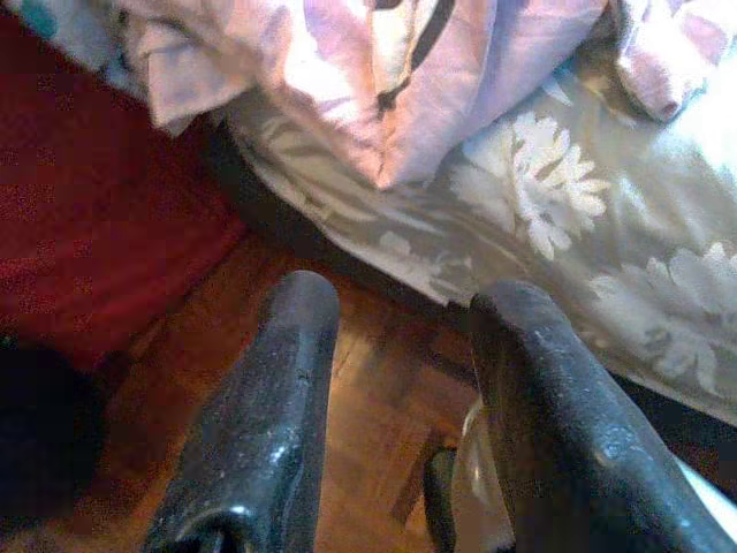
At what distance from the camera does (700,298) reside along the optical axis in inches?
12.03

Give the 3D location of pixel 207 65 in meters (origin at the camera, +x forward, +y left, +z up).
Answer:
(0.329, 0.113, 0.149)

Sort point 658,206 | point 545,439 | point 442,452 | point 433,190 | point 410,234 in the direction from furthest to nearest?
1. point 442,452
2. point 410,234
3. point 433,190
4. point 658,206
5. point 545,439

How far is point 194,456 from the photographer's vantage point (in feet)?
0.192

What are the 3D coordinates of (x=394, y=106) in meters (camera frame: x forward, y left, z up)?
(0.272, -0.016, 0.099)

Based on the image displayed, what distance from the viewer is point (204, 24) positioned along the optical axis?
11.58 inches

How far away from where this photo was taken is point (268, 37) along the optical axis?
27.7cm

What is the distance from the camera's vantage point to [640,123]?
0.275 metres

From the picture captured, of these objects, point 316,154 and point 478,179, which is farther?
point 316,154

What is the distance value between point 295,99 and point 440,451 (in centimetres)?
49.4

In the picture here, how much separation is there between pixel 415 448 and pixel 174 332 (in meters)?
0.403

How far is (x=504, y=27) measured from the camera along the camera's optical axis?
253mm

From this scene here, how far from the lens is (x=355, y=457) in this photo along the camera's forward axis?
24.76 inches

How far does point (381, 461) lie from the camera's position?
2.048 ft

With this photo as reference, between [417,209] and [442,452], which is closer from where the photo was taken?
[417,209]

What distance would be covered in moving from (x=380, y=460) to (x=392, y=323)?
0.620ft

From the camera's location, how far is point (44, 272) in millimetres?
537

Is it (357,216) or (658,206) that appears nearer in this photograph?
(658,206)

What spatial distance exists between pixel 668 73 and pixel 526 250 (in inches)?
5.43

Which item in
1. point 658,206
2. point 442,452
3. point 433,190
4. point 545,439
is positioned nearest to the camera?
point 545,439

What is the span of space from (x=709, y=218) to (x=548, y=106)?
4.60 inches

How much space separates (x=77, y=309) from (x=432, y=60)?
0.570 meters

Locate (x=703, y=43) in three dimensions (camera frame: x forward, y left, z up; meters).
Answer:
(0.259, -0.189, 0.131)
